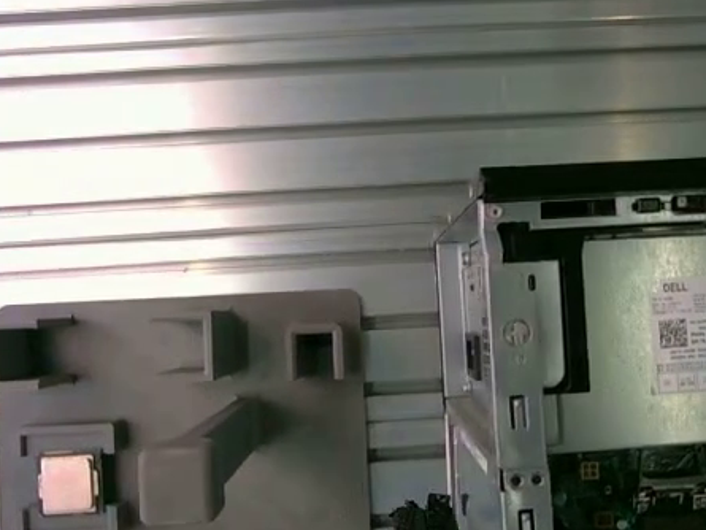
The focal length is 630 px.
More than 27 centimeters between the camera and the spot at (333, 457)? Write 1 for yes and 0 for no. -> 1
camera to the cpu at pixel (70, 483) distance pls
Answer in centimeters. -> The cpu at pixel (70, 483) sits about 36 centimeters away.
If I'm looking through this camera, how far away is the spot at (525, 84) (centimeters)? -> It's roughly 39 centimeters from the lens.
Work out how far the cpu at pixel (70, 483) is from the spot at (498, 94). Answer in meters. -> Around 0.35 meters, point to point.
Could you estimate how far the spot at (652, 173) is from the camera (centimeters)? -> Close to 21 centimeters.
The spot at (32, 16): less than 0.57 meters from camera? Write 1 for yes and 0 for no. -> 1
